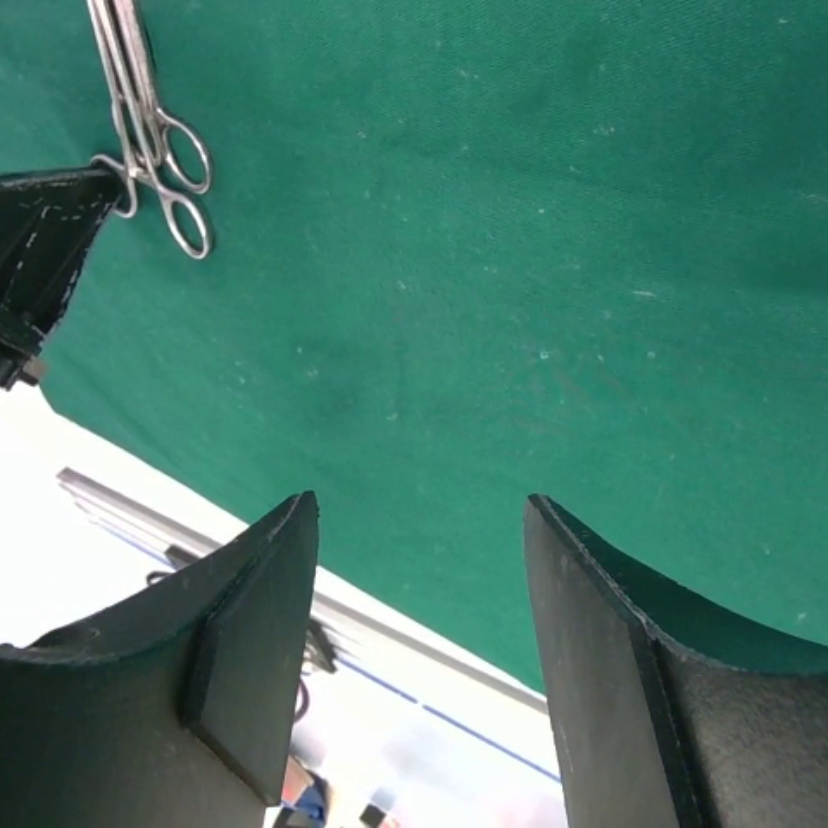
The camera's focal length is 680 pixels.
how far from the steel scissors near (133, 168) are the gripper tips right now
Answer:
about 21.2 centimeters
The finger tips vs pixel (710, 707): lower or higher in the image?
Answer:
higher
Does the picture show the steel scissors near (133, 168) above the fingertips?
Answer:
yes
